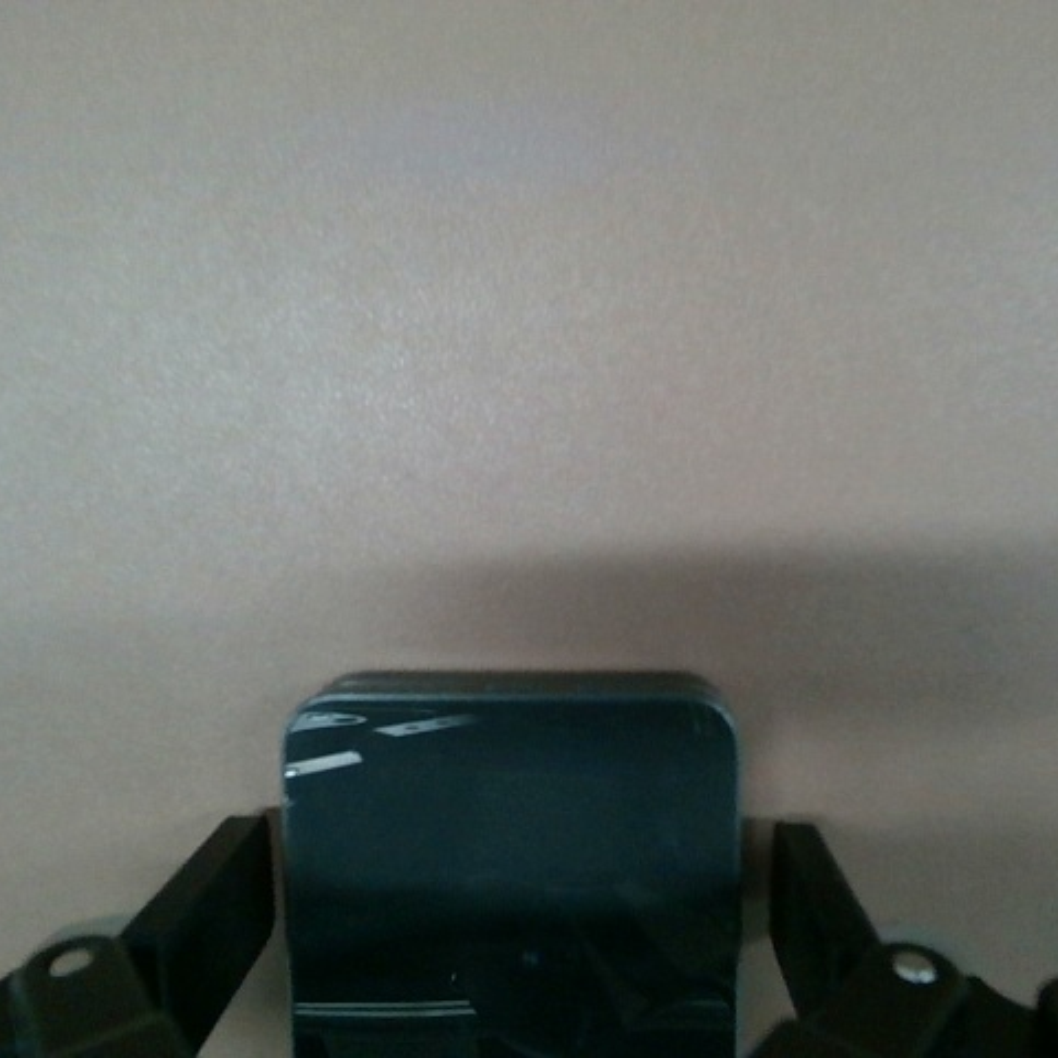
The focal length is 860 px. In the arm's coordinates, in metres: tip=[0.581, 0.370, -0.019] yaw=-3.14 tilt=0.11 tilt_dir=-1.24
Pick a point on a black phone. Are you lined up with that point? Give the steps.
Black phone: at (514, 862)
Going straight down, the gripper lands at: (529, 842)
Gap right in the picture ≈ 0.000 m
Gap up in the picture ≈ 0.008 m (measured parallel to the ground, though from here the point appears below the landing spot)
Picture right, in the arm's axes = (cos(yaw), sin(yaw)) = (cos(-3.14), sin(-3.14)) = (-1.000, -0.002)
Picture up, in the arm's axes = (-sin(yaw), cos(yaw)) = (0.002, -1.000)
Move = gap right · picture right + gap up · picture up = 0.000 · (-1.000, -0.002) + 0.008 · (0.002, -1.000) = (0.000, -0.008) m
New position = tip + move = (0.581, 0.370) + (0.000, -0.008) = (0.581, 0.362) m
Length of the move = √(0.000² + (-0.008)²) = 0.008 m
Lined up (within 0.02 m)? 0.008 < 0.02, so yes
